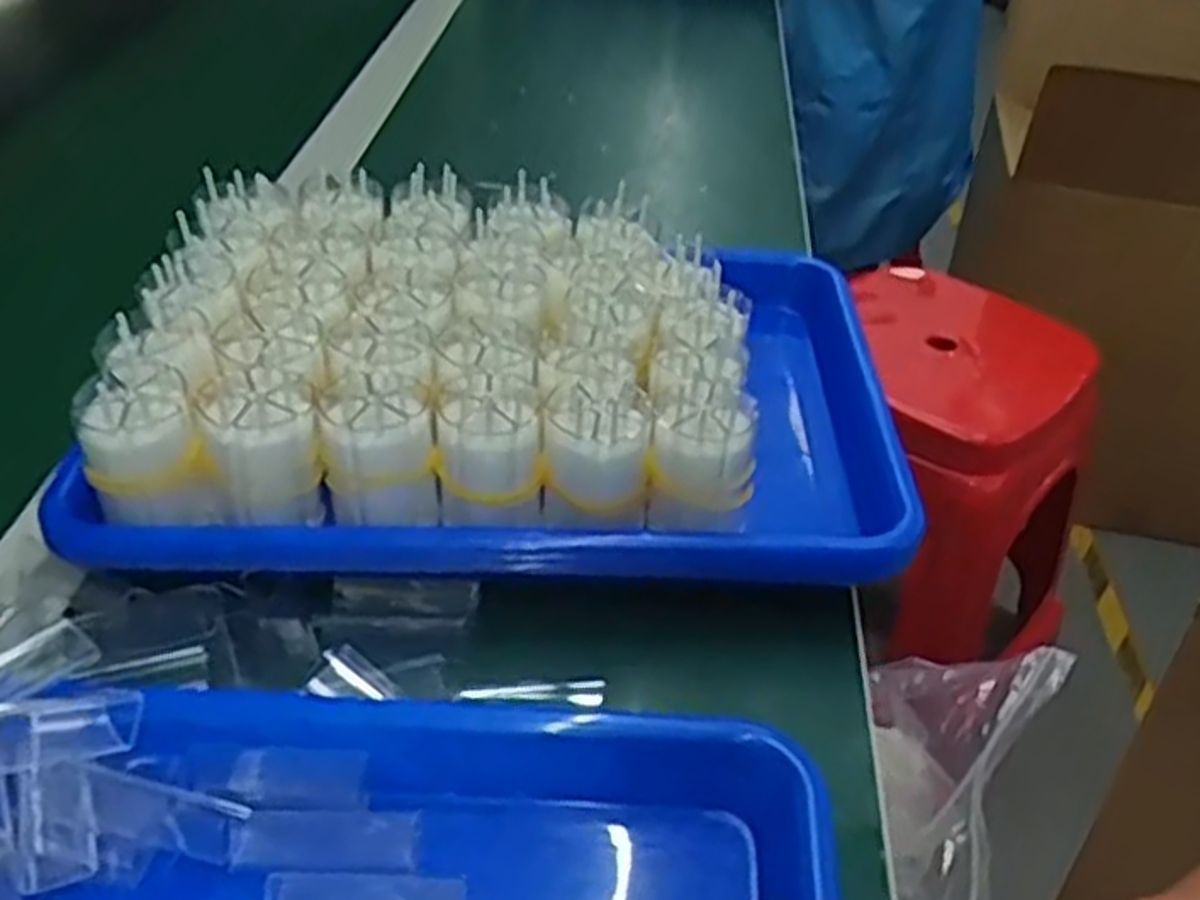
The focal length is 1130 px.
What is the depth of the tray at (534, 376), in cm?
50.1
